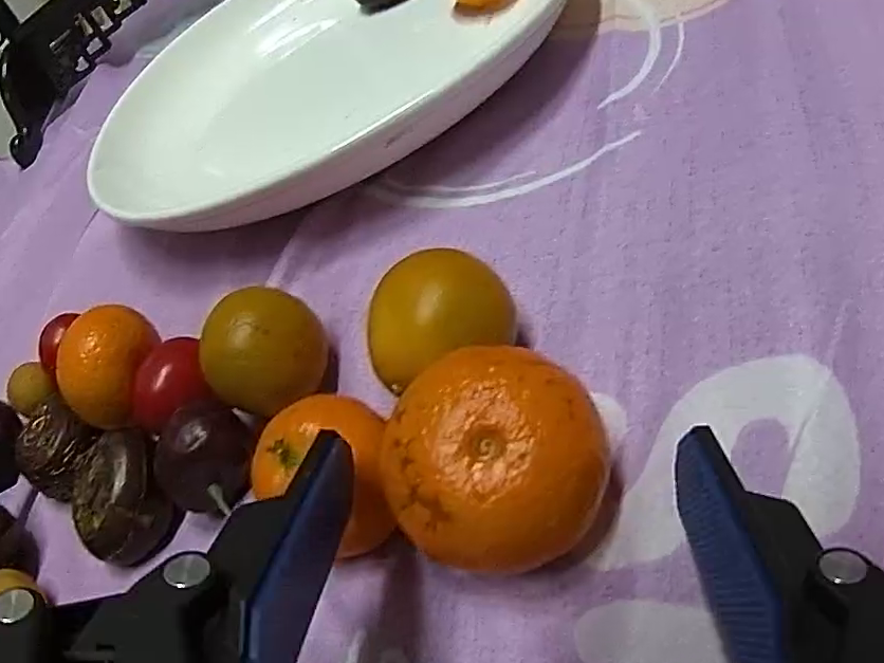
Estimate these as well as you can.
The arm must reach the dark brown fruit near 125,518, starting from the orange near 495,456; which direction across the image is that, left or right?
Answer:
left
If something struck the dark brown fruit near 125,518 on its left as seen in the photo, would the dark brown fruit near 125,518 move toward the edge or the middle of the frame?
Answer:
the middle
